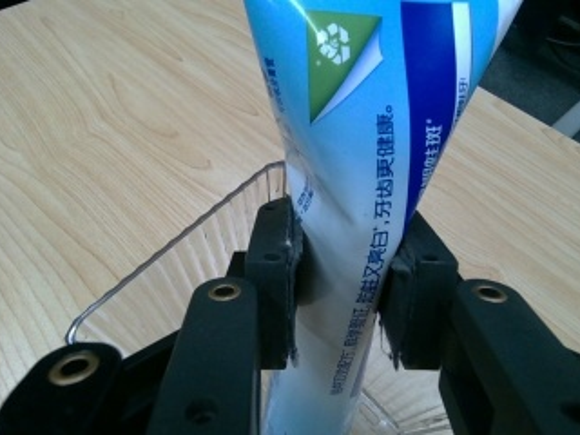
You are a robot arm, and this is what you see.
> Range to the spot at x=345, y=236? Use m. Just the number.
0.078
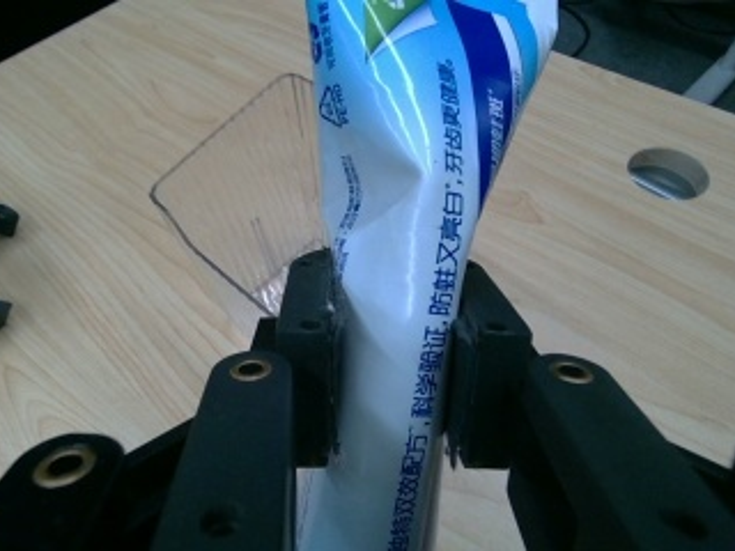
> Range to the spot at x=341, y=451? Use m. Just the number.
0.082
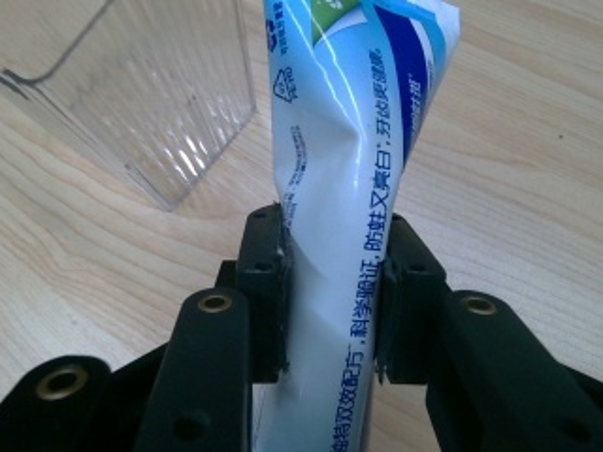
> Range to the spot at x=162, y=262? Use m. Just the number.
0.200
